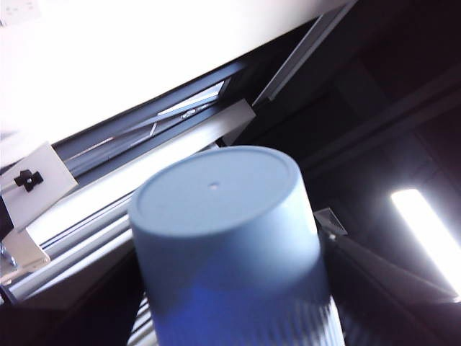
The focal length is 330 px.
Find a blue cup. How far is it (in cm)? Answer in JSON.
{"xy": [222, 238], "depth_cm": 8.6}
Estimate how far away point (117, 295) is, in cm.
9.8
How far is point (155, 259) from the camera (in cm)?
9.3
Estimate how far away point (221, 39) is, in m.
1.490
